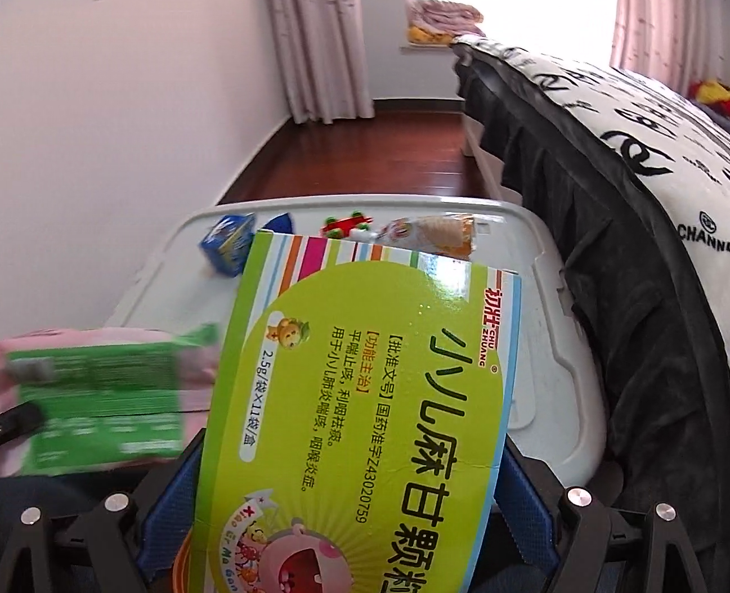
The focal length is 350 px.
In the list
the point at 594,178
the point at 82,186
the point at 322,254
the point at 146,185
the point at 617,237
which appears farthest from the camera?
the point at 146,185

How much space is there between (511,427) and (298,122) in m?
2.090

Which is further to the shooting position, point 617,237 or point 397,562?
point 617,237

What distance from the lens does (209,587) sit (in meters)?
0.067

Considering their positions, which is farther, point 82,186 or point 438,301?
point 82,186

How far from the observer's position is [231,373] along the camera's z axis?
0.089 m

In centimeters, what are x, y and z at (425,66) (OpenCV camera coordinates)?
(38.2, -142.9, 176.3)

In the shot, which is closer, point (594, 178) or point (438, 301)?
point (438, 301)

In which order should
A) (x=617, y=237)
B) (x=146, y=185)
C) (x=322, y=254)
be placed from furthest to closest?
(x=146, y=185) → (x=617, y=237) → (x=322, y=254)

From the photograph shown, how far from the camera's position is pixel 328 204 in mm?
563

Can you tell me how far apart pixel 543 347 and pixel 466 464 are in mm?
315

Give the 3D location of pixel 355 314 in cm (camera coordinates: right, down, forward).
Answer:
(-0.3, 0.5, 9.4)

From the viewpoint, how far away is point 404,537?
73mm

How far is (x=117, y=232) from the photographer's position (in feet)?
2.342

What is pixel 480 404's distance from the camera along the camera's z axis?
8.5cm

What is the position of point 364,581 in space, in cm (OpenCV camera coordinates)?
(0.1, 7.5, 6.9)

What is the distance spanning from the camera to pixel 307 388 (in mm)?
87

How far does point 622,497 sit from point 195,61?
152.8 centimetres

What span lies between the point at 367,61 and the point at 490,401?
7.265 ft

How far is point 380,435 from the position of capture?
8.3 centimetres

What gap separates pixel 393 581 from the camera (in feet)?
0.226

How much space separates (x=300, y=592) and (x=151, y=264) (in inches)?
23.12

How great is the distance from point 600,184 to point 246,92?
153.1 cm
